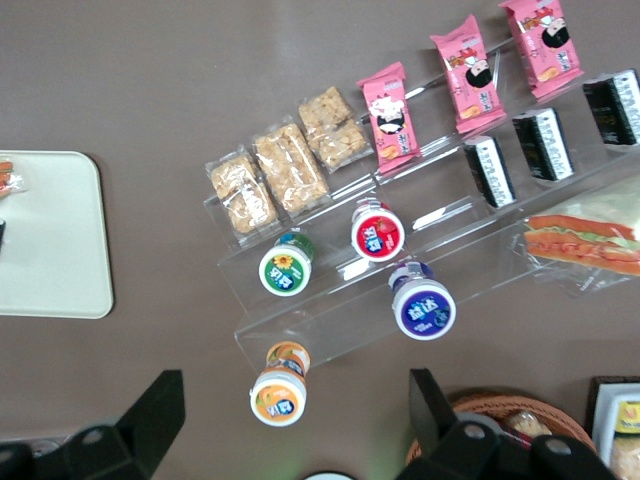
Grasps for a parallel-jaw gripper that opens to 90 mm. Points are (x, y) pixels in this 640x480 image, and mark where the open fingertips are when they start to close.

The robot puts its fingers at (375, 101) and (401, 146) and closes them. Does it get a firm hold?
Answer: No

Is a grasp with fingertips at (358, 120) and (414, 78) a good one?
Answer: Yes

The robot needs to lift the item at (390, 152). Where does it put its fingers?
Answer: [[363, 131], [414, 116]]

